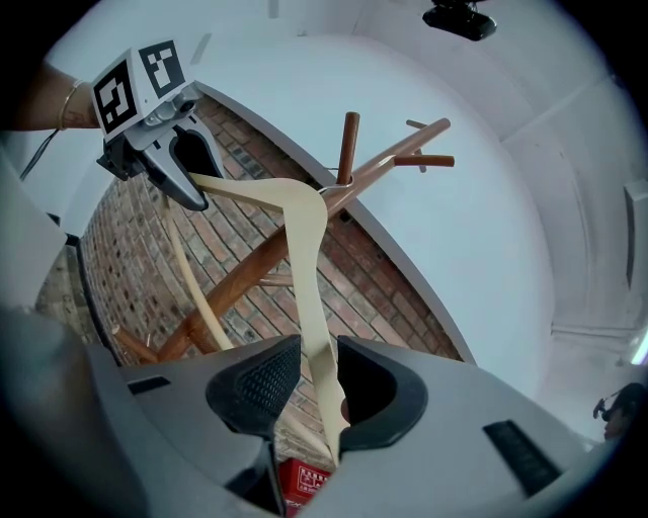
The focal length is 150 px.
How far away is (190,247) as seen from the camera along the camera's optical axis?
1.488 feet

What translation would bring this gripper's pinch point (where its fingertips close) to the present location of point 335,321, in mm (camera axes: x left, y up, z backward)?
(-46, -159, -383)

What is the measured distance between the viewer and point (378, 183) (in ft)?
1.332

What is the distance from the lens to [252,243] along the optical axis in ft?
1.596

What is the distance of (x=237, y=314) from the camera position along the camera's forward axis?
456mm

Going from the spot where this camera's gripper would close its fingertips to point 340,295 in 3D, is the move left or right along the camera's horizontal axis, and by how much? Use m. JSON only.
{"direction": "right", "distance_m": 0.063}

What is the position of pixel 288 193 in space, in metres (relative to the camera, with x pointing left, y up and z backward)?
(0.034, 0.061, -0.136)

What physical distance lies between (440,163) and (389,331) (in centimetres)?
53.6

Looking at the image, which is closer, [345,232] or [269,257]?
[269,257]

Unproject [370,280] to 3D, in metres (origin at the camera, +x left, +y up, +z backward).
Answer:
(-0.160, -0.079, -0.517)

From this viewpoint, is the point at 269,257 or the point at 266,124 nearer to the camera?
the point at 269,257

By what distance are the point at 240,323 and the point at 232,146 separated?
28.26 inches

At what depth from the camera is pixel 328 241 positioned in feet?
1.689

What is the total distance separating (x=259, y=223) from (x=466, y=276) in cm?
74.8

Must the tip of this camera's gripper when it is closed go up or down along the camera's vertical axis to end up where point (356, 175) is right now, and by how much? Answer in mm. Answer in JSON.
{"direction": "up", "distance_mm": 165}

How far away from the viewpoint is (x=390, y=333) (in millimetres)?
507

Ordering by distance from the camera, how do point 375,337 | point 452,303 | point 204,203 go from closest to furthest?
point 204,203
point 452,303
point 375,337

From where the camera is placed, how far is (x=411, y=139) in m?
0.210

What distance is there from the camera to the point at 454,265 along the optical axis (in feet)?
1.363

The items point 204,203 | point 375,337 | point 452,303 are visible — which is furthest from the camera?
point 375,337

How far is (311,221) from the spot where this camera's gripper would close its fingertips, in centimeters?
8.5

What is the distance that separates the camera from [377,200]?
15.70 inches

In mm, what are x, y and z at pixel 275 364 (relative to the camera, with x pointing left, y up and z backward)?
(26, -57, -70)

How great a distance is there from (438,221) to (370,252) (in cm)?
25.6

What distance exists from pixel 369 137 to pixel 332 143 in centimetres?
13.9

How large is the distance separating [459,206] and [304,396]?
2.957ft
